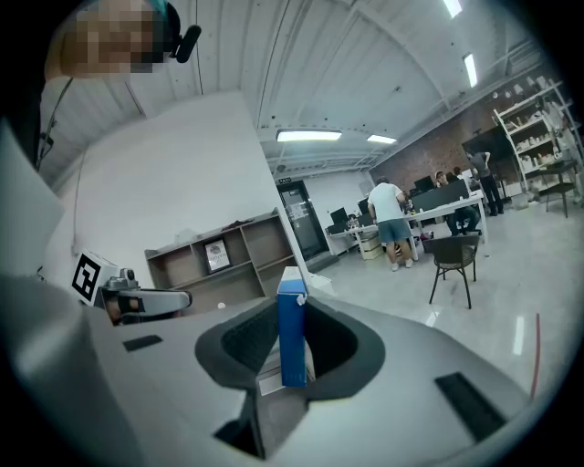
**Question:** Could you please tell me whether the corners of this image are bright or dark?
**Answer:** The corners of the image are dark, as is common with a fisheye lens.

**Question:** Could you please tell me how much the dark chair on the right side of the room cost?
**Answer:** I'm sorry, but the price of a chair can't be told from this photo.

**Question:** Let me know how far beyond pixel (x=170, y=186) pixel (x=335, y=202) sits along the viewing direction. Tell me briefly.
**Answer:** Just about 3420 mm.

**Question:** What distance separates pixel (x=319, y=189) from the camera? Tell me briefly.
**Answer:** I'd estimate 4120 mm.

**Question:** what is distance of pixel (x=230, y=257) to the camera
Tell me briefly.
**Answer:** It's about 818 mm away.

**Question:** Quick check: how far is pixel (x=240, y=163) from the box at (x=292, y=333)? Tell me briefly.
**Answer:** ~1124 mm

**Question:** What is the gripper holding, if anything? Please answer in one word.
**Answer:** Box

